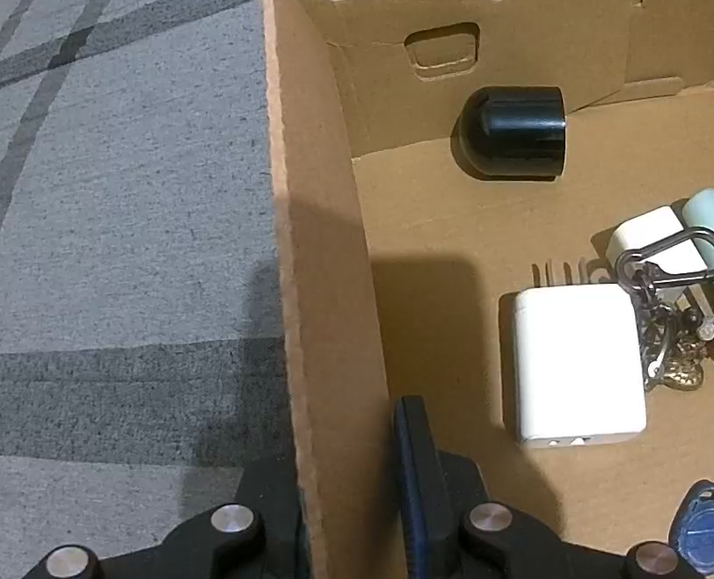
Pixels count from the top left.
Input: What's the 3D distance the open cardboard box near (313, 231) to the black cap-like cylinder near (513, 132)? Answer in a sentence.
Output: In the real scene, the open cardboard box near (313, 231) and the black cap-like cylinder near (513, 132) are separated by 11.8 centimeters, point to point.
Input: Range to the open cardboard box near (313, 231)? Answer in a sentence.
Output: The distance from the camera to the open cardboard box near (313, 231) comes out to 11.5 centimeters.
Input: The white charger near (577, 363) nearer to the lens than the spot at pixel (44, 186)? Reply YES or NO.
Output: YES
